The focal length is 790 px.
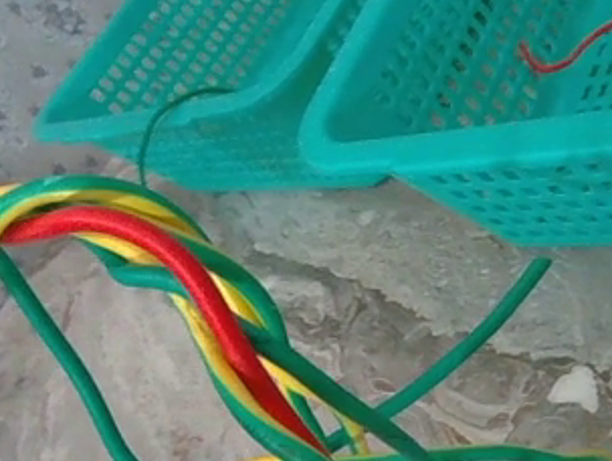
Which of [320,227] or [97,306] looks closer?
[320,227]

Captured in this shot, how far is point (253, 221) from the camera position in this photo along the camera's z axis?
510 millimetres

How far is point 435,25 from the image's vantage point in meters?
0.35

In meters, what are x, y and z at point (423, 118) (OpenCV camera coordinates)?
(0.051, -0.048, 0.338)

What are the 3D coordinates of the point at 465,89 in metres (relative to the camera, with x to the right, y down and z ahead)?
(0.073, -0.064, 0.356)

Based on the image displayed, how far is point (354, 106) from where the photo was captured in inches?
12.50

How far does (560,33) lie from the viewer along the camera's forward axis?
399 millimetres

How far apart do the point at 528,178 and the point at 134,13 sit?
1.269 ft

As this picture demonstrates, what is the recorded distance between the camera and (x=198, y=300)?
9.5 cm

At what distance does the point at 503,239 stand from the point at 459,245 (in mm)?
25

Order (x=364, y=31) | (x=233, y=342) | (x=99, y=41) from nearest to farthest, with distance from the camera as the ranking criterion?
(x=233, y=342)
(x=364, y=31)
(x=99, y=41)

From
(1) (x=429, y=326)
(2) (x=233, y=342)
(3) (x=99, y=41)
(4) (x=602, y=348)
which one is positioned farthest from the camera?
(3) (x=99, y=41)

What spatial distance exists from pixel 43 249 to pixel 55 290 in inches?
3.08

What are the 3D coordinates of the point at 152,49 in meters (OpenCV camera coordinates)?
(-0.105, -0.126, 0.583)

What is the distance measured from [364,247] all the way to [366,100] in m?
0.12

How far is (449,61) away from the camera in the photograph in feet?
1.16

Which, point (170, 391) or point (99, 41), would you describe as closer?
point (170, 391)

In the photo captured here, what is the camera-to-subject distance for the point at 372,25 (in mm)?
331

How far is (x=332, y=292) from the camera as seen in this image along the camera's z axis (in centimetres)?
41.6

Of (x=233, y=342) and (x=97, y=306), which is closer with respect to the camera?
(x=233, y=342)

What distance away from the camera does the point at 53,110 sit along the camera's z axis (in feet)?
1.76

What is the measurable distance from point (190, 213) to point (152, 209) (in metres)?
0.47

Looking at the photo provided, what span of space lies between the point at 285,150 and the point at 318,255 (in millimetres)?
61
